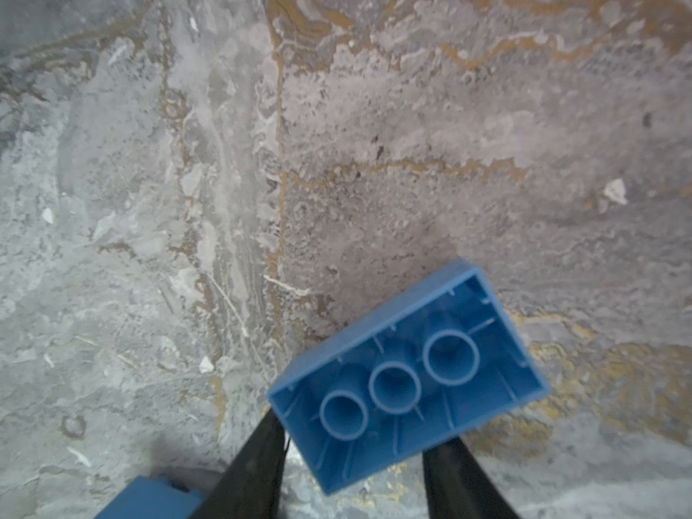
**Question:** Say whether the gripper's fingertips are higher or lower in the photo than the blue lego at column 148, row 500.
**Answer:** higher

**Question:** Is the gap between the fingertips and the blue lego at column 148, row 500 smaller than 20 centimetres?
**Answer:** yes

